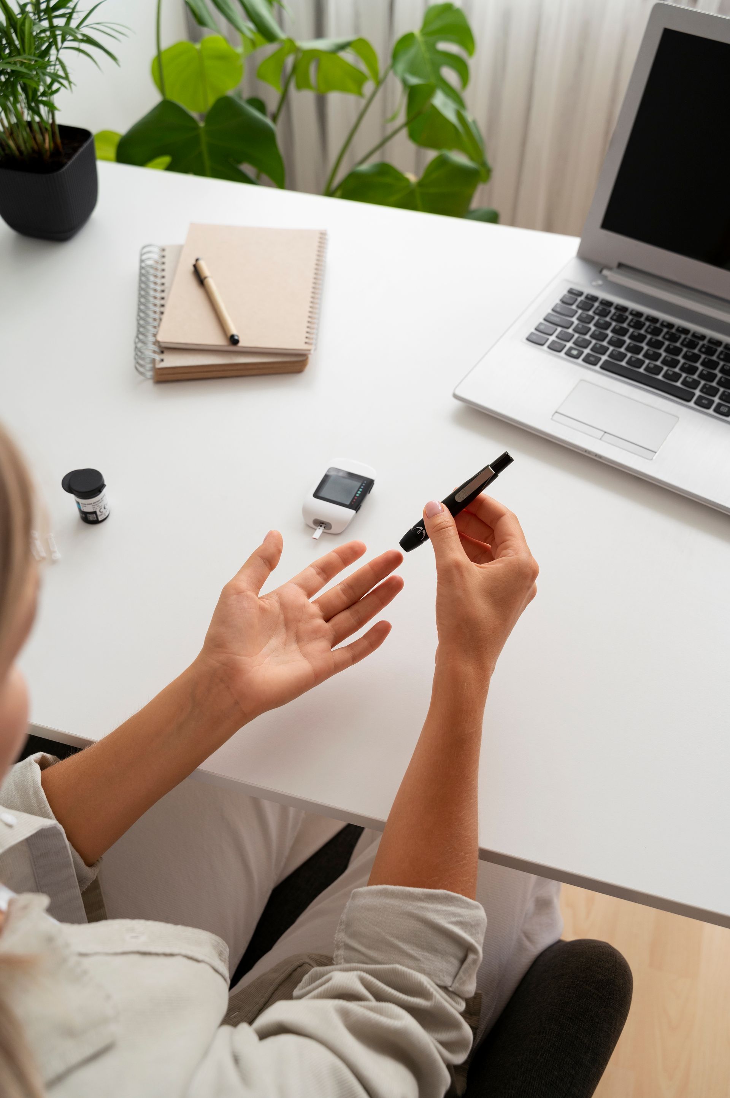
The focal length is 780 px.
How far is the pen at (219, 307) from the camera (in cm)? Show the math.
Edge pixels: (196, 259), (236, 345)
True size parallel to the image plane ≈ 12.3 cm
Size in the image = √((236 − 196)² + (345 − 259)²) = 95 px
Depth = focal length × true size / size in the image = 780 × 12.3 / 95 = 101.0 cm
